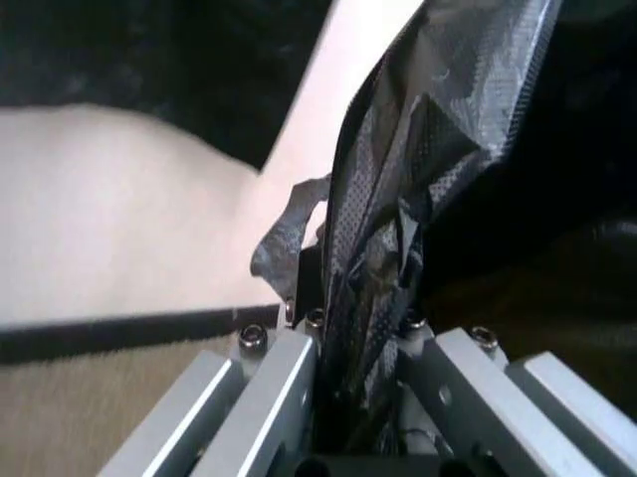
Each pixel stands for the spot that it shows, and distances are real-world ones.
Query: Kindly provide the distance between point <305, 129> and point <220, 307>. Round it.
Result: About 30 centimetres, straight-line.
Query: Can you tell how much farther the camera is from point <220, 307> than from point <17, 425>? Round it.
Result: Around 22 centimetres, I think.
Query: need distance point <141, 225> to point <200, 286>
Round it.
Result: They're about 14 centimetres apart.
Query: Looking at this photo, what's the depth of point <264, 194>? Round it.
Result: I'd estimate 53 centimetres.
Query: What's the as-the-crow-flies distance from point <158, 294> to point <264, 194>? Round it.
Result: The distance is about 21 centimetres.
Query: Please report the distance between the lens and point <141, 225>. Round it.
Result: Depth: 44 centimetres.
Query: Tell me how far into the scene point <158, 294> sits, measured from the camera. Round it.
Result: 51 centimetres.
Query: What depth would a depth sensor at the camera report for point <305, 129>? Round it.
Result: That's 51 centimetres.
